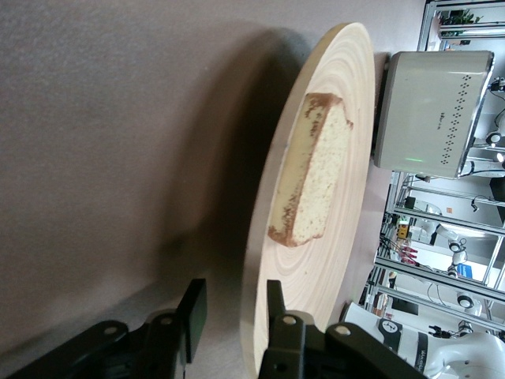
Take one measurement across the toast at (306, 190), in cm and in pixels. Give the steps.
True size: about 10.0 cm
Endpoints: (290, 246), (335, 94)
Size in the image = sqrt((335 - 290)^2 + (246 - 94)^2) = 159 px
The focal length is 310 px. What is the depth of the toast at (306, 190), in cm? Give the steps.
Depth = focal length * true size / size in the image = 310 * 10.0 / 159 = 19.5 cm
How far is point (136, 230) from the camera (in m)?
0.134
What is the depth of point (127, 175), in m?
0.125
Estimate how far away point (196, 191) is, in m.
0.166
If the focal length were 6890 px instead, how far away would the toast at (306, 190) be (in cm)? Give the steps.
Depth = focal length * true size / size in the image = 6890 * 10.0 / 159 = 433.3 cm
